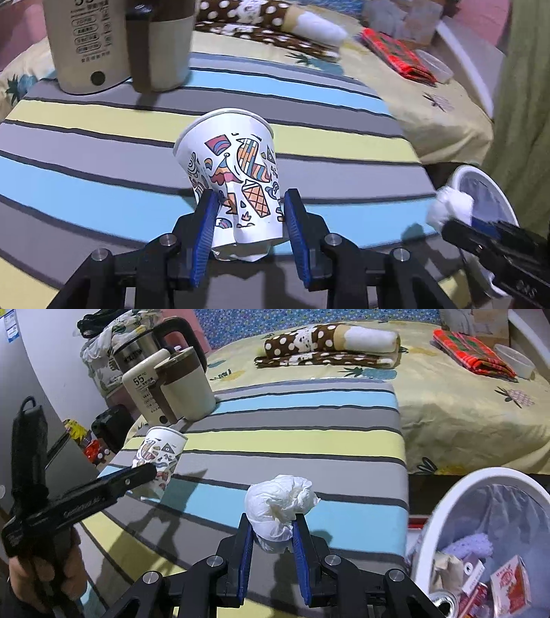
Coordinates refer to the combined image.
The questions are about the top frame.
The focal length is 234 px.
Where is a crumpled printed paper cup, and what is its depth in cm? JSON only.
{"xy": [234, 173], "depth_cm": 11.9}
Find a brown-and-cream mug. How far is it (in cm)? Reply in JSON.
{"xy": [162, 32], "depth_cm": 21.4}
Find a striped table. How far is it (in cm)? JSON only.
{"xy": [84, 173], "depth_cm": 17.1}
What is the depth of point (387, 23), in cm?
101.6
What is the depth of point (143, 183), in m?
0.180
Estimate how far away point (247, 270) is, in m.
0.145
